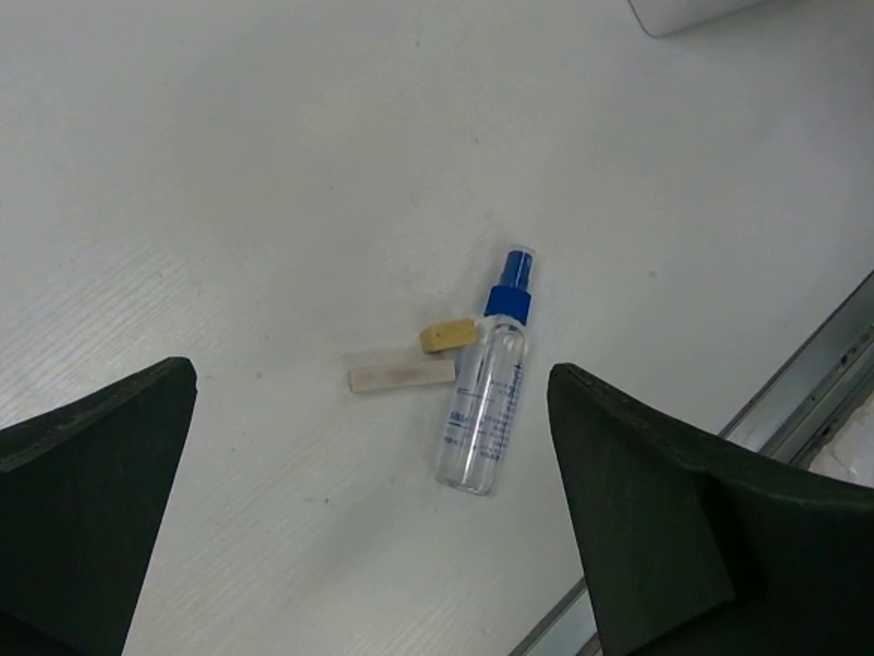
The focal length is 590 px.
Quick one: fingertip distance to the metal strip at pixel (x=829, y=375)? (Unit: mm) No need to be exact. Answer: About 343 mm.
